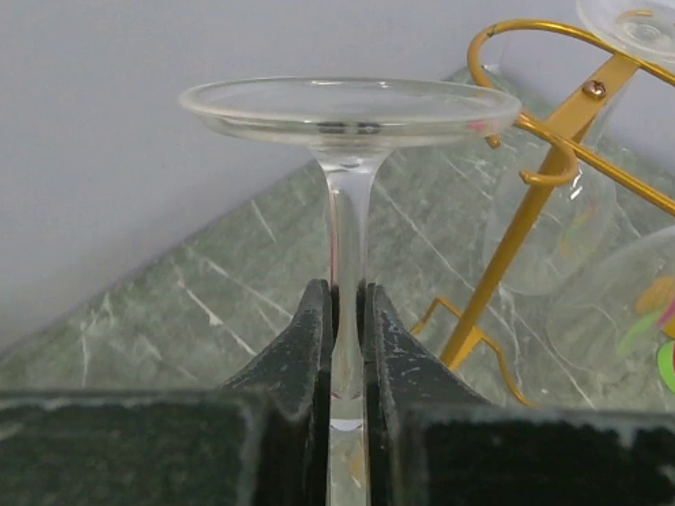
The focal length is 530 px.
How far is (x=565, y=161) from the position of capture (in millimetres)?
175

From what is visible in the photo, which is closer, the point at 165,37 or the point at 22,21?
the point at 22,21

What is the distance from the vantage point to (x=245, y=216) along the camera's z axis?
1.891 ft

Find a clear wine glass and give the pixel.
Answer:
(350,114)

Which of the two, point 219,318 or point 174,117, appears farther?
point 219,318

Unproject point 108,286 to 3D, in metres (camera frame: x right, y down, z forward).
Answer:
(-0.212, 0.030, 0.503)

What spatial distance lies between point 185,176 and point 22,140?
16.1 cm

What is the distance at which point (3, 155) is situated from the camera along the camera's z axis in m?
0.34

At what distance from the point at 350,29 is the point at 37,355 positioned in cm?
41.8

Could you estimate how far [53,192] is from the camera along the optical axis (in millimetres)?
389

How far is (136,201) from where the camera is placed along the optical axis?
1.524 ft

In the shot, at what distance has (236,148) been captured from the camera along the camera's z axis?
0.53 meters

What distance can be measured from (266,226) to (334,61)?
188 mm

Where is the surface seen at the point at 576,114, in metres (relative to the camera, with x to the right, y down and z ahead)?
(0.088, -0.051, 0.191)

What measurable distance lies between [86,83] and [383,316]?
321 mm

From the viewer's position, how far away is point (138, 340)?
473mm

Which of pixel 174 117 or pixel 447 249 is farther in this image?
pixel 447 249

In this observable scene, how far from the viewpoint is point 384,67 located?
24.92 inches
